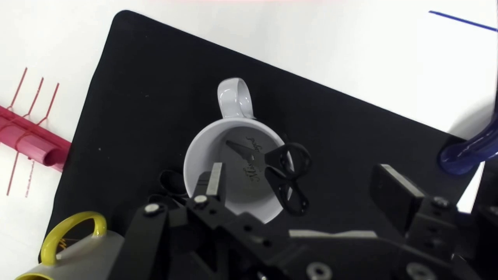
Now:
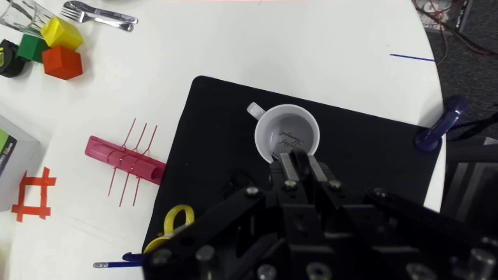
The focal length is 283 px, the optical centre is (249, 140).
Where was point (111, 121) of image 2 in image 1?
out of view
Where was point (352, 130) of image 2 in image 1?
[348, 128]
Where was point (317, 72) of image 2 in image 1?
[308, 27]
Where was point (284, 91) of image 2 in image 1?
[255, 55]
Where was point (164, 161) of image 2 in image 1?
[69, 139]
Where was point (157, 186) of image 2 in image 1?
[59, 173]
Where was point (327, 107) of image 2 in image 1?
[314, 87]
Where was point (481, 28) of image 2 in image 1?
out of view
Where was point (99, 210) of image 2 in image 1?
out of view
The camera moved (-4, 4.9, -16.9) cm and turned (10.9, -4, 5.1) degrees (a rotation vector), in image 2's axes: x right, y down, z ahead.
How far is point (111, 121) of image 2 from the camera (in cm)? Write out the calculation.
Same point in image 1: out of view, so can't triangulate
Depth by eye ≈ 58.9 cm
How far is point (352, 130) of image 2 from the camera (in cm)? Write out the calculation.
Same point in image 1: (348, 128)
Lens distortion: small
With the camera's turn undone = (348, 128) rotated by (-10.9, 4, -5.1) degrees = (373, 172)
Shift in y = 172 - 130 = 42 px
Pixels from centre = 172 - 140 = 32 px
Depth = (focal length × move down - pixels from centre × move ahead) / shift = (283 × 4.9 - 32 × (-16.9)) / 42 = (1386.7 - (-540.8)) / 42 = 1927.5 / 42 = 45.9 cm
